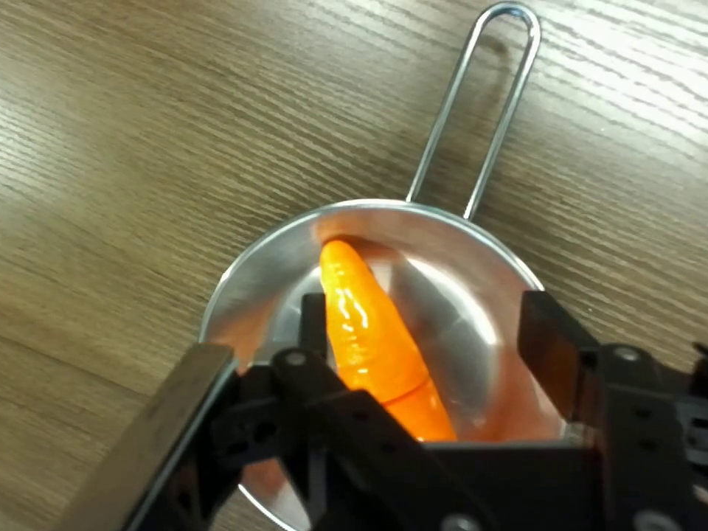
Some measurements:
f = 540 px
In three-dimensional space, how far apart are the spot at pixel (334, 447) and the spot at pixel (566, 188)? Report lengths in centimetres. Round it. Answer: ~16 cm
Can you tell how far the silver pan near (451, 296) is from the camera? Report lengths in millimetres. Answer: ~216 mm
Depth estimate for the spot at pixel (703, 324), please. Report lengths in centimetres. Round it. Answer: ~21 cm
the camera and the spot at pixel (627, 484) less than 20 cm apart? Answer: yes
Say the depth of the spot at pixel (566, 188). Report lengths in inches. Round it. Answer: ~8 in
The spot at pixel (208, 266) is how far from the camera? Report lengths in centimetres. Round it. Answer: ~23 cm
